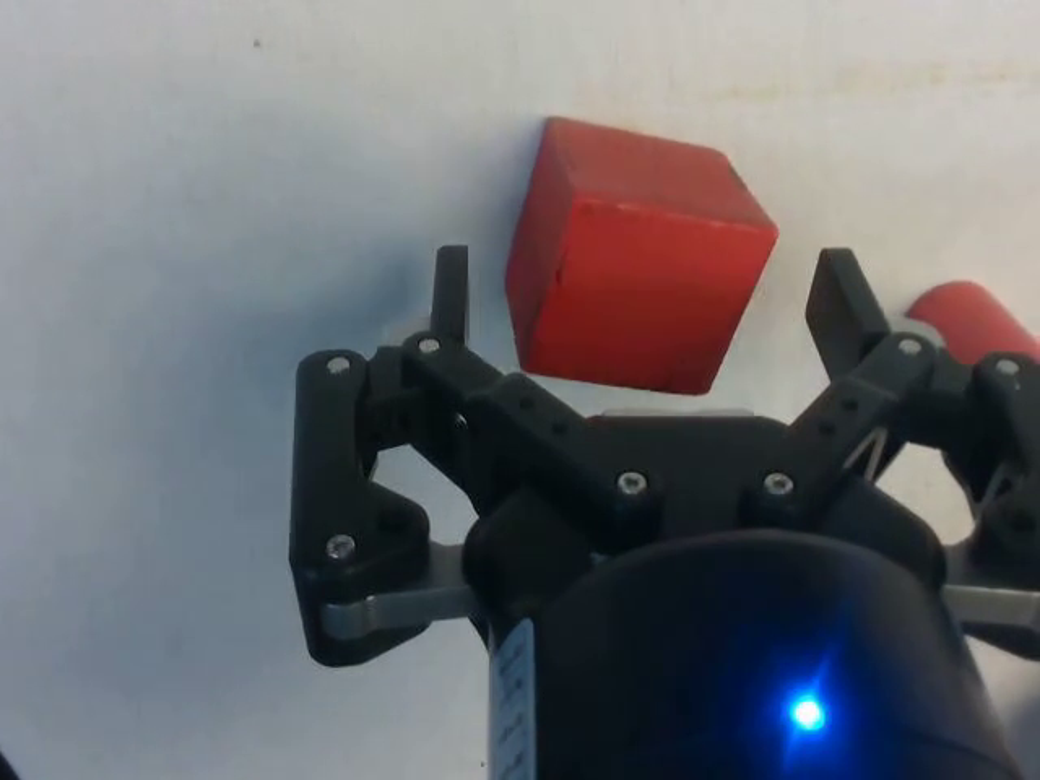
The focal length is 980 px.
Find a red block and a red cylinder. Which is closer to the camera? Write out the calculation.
Red block: pixel (644, 242), depth: about 22.3 cm
Red cylinder: pixel (972, 320), depth: about 28.6 cm
Comparison: 22.3 < 28.6
Answer: red block
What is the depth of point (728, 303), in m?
0.235
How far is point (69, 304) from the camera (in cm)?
27.5
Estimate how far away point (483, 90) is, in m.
0.253
